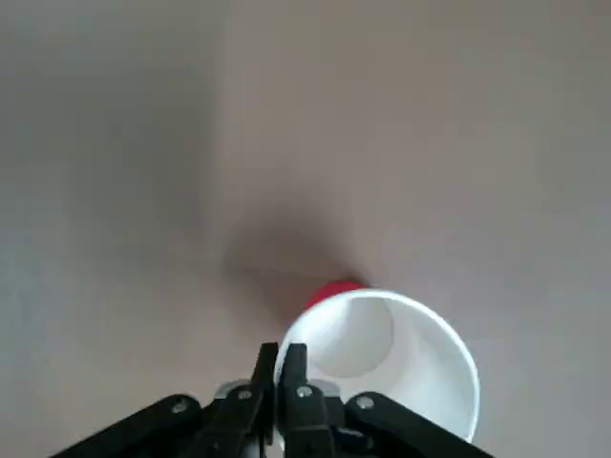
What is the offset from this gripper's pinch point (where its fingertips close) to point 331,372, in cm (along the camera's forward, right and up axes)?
(3.8, 2.2, -2.0)

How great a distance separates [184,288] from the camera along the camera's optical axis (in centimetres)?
20.9

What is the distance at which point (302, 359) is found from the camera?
0.133 metres

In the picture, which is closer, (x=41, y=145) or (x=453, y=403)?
(x=453, y=403)

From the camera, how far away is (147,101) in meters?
0.206

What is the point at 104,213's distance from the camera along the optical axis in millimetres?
207

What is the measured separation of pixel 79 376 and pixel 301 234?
0.150m

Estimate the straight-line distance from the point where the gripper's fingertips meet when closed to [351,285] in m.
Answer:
0.066

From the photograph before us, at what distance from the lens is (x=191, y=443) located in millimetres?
81

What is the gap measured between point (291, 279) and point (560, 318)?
15.7 cm

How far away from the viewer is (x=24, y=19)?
204 mm

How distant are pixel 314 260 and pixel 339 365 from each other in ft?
0.191

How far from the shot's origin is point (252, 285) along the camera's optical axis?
210mm

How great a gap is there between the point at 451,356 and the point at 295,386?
0.066m

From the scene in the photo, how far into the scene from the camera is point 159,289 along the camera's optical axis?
0.209m

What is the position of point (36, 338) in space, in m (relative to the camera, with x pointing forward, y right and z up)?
(0.209, -0.154, -0.061)

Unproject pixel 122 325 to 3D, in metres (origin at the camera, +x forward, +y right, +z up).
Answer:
(0.209, -0.105, -0.054)

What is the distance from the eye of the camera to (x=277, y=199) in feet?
0.683

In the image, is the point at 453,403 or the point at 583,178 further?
the point at 583,178

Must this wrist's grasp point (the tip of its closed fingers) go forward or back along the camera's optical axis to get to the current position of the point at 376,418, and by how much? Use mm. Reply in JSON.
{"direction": "back", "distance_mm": 59}

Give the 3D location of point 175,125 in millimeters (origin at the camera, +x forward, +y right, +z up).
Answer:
(207, -74, 59)

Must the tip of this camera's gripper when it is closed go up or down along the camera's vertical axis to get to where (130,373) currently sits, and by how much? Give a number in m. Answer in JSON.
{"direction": "down", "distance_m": 0.027}

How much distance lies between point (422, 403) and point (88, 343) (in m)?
0.182

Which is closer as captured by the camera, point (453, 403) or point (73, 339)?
point (453, 403)
